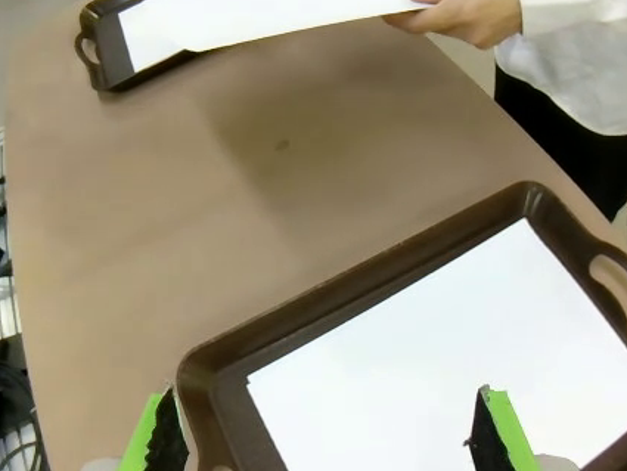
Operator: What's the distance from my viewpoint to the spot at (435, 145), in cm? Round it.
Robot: 56 centimeters
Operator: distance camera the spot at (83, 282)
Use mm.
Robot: 550 millimeters
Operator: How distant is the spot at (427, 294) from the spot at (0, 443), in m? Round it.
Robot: 0.60 meters
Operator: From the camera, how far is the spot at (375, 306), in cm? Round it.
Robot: 47 centimeters
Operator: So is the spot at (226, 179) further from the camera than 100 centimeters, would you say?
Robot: nope
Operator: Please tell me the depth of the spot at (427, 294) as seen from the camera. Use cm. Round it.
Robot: 47 centimeters
